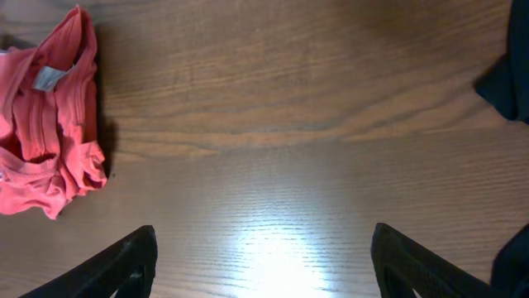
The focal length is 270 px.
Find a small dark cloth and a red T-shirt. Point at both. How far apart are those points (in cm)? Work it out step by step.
Small dark cloth: pixel (512, 67), depth ~ 23.3 cm
Red T-shirt: pixel (45, 124), depth ~ 31.8 cm
Gap in the image plane ~ 47.9 cm
Depth gap = 31.8 - 23.3 = 8.5 cm
Distance = sqrt(gap in the image plane**2 + depth gap**2) = sqrt(47.9**2 + 8.5**2) = 48.6 cm
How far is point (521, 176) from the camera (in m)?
0.241
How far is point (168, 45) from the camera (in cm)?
33.4
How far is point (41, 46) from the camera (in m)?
0.326
